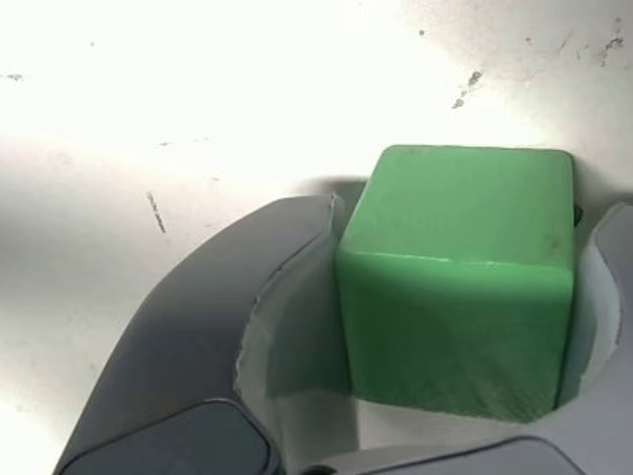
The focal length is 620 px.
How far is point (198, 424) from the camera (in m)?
0.072
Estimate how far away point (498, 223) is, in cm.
10.9
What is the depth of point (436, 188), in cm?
11.9
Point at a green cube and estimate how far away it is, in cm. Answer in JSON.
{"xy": [455, 259], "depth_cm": 10.3}
